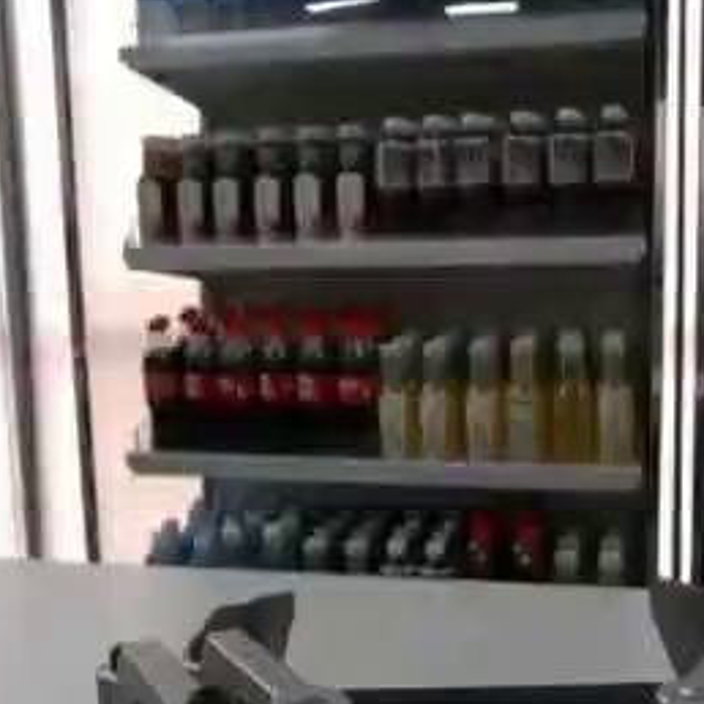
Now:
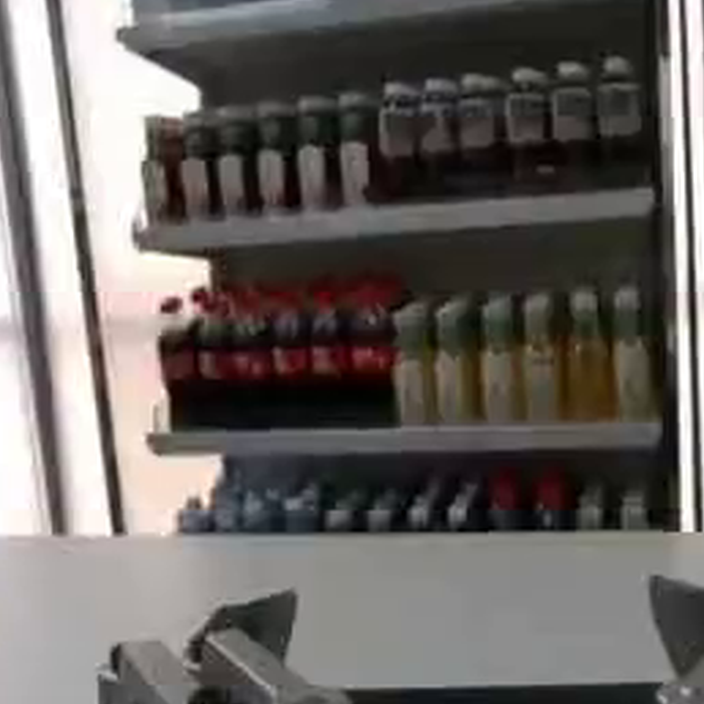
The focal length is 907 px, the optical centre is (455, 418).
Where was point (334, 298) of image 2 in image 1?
[323, 326]
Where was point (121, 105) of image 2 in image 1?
[120, 124]
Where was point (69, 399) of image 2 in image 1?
[51, 411]
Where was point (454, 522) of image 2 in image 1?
[431, 557]
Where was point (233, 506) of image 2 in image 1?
[211, 529]
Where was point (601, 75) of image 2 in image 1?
[598, 121]
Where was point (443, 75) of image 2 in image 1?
[442, 111]
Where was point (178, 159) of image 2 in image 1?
[174, 180]
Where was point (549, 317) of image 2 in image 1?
[536, 357]
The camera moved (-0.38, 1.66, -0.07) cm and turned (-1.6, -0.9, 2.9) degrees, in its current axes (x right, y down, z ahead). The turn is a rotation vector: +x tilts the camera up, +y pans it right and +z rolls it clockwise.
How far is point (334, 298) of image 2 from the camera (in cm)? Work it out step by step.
In image 1: (323, 326)
Lens distortion: small
Corrected for the turn = (323, 326) rotated by (1.6, 0.9, -2.9) degrees = (332, 307)
Parallax in y = 307 − 298 = 9 px, too small to triangulate
Depth by eye ≈ 155.8 cm
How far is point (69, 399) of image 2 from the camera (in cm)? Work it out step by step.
In image 1: (51, 411)
Lens distortion: small
Corrected for the turn = (51, 411) rotated by (1.6, 0.9, -2.9) degrees = (67, 406)
Parallax in y = 406 − 399 = 7 px, too small to triangulate
Depth by eye ≈ 233.1 cm
